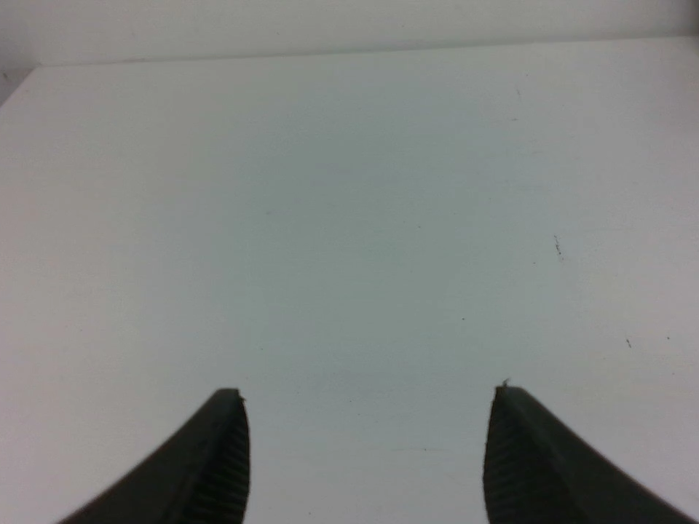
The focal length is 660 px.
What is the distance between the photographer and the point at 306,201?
0.411m

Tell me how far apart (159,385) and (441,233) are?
0.574 ft

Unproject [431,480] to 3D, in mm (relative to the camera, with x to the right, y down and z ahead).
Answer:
(33, 87, 262)

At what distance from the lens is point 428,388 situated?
296 millimetres

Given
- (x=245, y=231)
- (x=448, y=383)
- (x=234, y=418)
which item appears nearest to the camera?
(x=234, y=418)

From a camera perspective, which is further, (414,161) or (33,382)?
(414,161)

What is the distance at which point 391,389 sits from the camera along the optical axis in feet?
0.975

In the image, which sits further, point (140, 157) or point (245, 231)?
point (140, 157)

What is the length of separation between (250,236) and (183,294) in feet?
0.185

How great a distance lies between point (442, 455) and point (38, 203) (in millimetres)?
311

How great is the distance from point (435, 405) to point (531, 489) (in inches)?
7.81

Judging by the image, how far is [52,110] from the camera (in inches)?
20.84

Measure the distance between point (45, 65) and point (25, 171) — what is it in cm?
18.3

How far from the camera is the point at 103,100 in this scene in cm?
53.6

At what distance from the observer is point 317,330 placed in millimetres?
327

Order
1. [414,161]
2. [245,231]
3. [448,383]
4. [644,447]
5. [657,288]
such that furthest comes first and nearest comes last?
[414,161]
[245,231]
[657,288]
[448,383]
[644,447]

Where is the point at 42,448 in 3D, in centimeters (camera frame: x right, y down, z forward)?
(-13.3, 8.1, 28.6)

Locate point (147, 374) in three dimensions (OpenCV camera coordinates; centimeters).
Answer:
(-9.6, 5.4, 31.4)

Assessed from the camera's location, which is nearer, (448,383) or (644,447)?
(644,447)

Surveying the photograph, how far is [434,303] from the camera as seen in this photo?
1.104 ft

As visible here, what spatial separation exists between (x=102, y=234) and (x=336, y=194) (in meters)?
0.145

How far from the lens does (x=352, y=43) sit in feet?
1.883

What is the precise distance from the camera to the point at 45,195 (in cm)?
43.7
